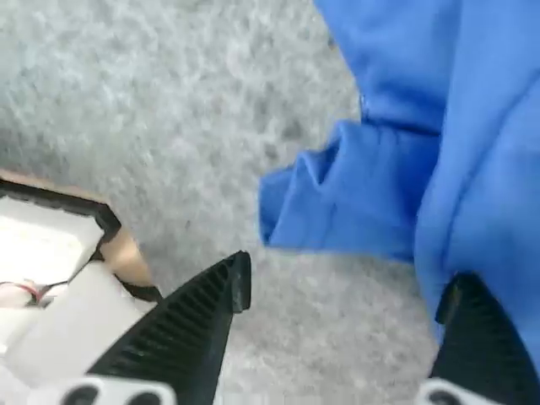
From where the picture was taken, pixel x=359, y=24 is about 114 millimetres away.
The photo places pixel x=344, y=46 at a depth of 118 millimetres.
Given pixel x=88, y=251 and pixel x=445, y=224, the farther one from the lens is pixel x=88, y=251.
Relative to the camera, pixel x=116, y=200 sits at a depth of 176 millimetres.
The camera sees pixel x=310, y=95 at a depth of 132 millimetres.
